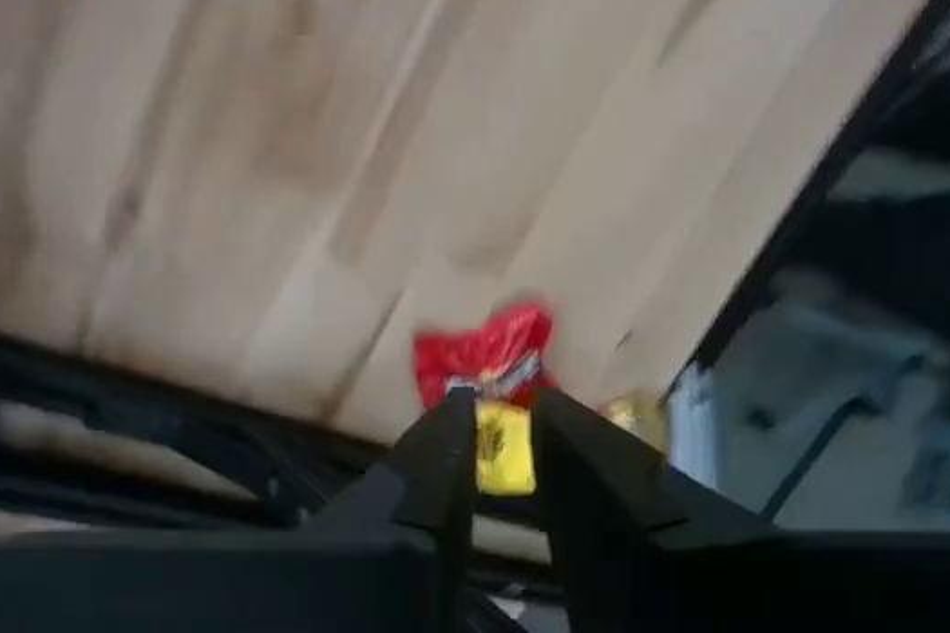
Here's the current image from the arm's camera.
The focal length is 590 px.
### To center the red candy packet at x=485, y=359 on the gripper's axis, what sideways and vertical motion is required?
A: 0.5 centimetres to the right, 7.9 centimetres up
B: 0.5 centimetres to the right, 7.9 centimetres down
B

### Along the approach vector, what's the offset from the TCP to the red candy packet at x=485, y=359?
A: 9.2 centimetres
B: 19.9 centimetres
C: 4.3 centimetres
B

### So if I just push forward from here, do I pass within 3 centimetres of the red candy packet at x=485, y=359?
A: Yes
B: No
B

